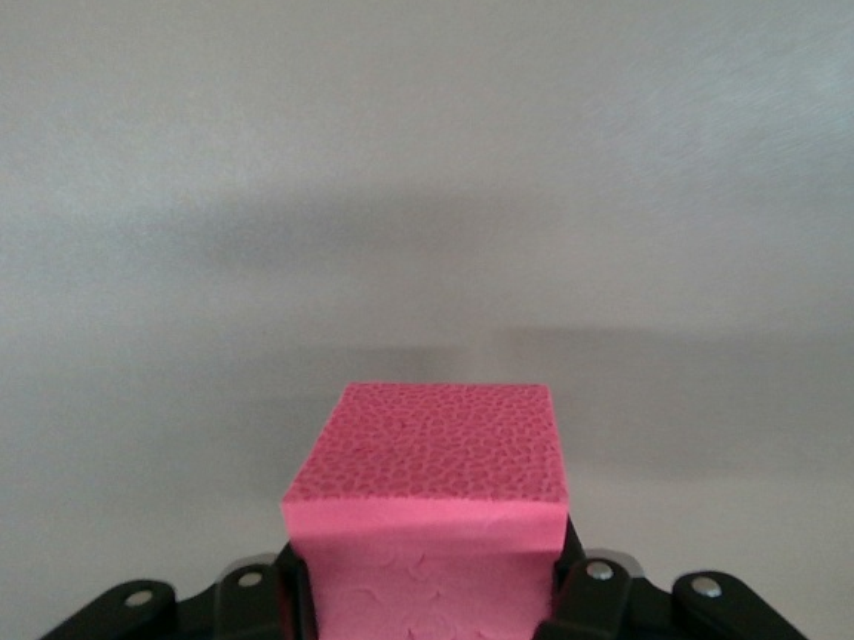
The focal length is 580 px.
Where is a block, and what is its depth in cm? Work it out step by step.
Position in the image: (426, 498)
Opposite edges: (286, 522), (565, 522)
Size in the image = 565 - 286 = 279 px
Physical size ~ 5.7 cm
Distance = focal length * physical size / size in the image = 580 * 5.7 / 279 = 11.8 cm
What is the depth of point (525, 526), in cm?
11.6
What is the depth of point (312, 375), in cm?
25.4
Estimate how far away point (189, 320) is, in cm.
25.3
